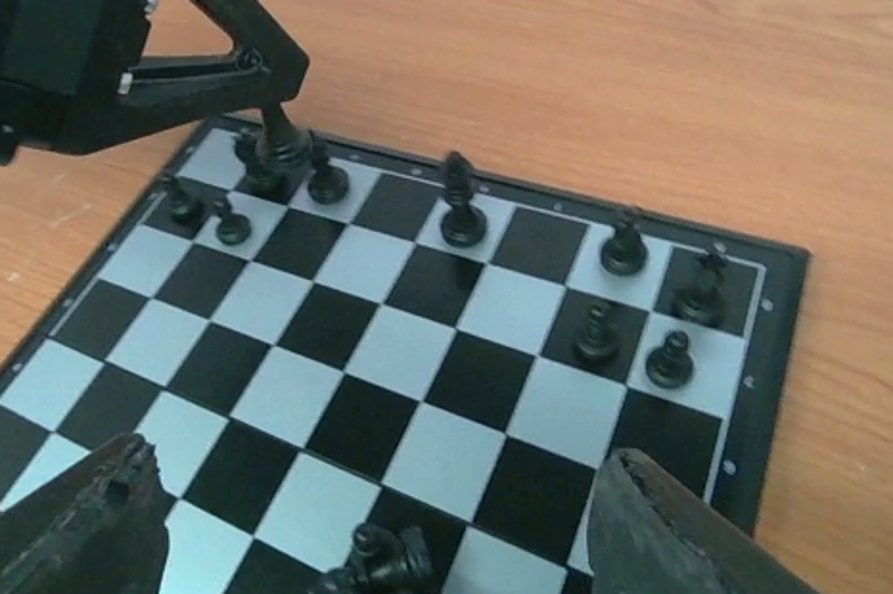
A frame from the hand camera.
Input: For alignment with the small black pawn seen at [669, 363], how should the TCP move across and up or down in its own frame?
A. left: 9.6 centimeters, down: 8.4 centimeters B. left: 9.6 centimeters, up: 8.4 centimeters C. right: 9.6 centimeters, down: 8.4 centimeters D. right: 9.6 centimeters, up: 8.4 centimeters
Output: C
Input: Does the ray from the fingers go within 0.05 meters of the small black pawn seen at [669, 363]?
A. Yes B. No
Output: B
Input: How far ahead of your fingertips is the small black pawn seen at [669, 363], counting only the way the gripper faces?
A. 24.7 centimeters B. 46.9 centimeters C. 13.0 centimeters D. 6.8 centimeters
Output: C
